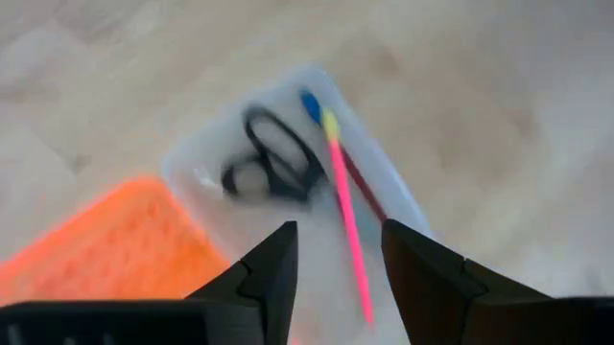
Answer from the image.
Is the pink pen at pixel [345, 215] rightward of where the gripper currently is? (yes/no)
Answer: yes
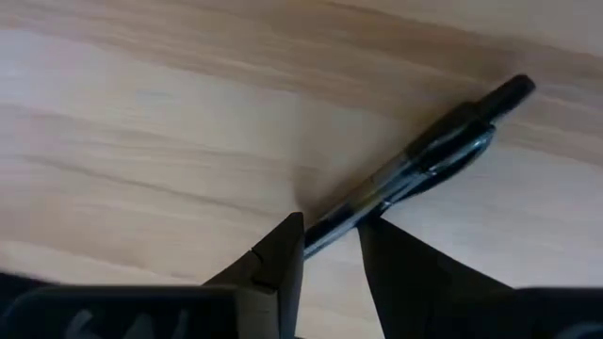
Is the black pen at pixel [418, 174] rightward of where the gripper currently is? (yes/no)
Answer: yes
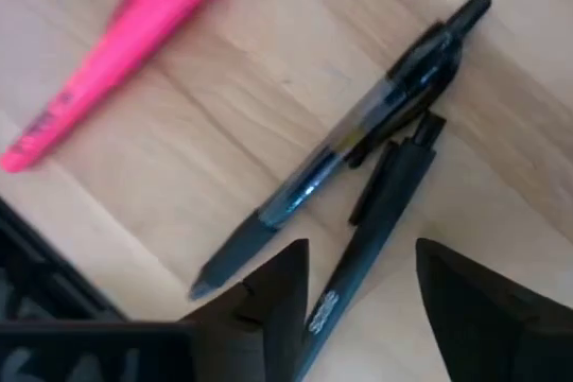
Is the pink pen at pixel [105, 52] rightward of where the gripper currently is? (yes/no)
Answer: no
